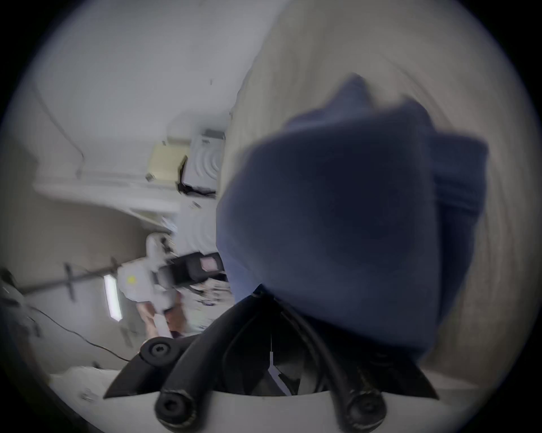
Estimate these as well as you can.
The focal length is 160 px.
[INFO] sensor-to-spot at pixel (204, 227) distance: 1.27 metres.
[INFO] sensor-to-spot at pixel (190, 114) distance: 1.23 metres.
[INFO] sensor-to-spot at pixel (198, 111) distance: 1.21 metres.
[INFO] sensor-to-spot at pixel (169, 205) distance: 2.05 metres.
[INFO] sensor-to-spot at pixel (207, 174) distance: 1.36 metres.
